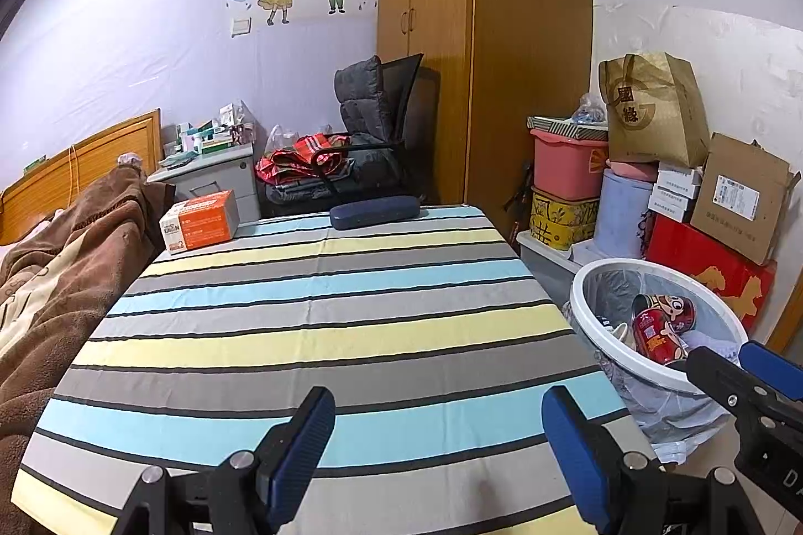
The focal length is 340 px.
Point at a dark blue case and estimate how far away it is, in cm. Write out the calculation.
Position in the image: (373, 211)
Opposite edges: (329, 219), (420, 205)
Size in the image = √((420 − 329)² + (219 − 205)²) = 92 px
Actual size ≈ 14.4 cm
Depth = focal length × actual size / size in the image = 340 × 14.4 / 92 = 53.2 cm
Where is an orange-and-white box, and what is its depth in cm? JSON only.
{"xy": [199, 222], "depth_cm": 43.0}
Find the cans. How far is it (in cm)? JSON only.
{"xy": [657, 327], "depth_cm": 31.5}
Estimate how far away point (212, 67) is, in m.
0.958
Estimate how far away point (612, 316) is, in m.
0.445
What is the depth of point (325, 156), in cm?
87.9
